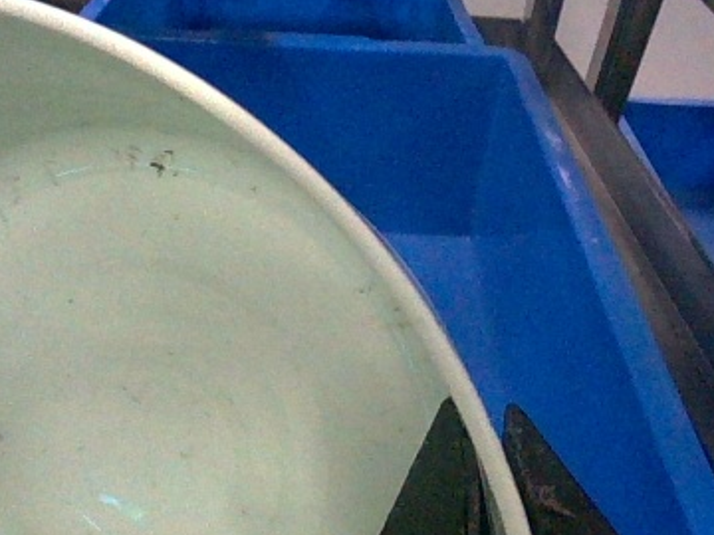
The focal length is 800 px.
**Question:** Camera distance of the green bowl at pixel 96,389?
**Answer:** Roughly 0.121 meters from the viewpoint.

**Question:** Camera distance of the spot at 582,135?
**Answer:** Roughly 0.873 meters from the viewpoint.

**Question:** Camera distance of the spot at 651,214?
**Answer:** Roughly 0.711 meters from the viewpoint.

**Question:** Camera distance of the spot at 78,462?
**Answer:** Roughly 0.124 meters from the viewpoint.

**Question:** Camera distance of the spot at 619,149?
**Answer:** Roughly 0.793 meters from the viewpoint.

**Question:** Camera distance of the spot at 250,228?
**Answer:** Roughly 0.098 meters from the viewpoint.

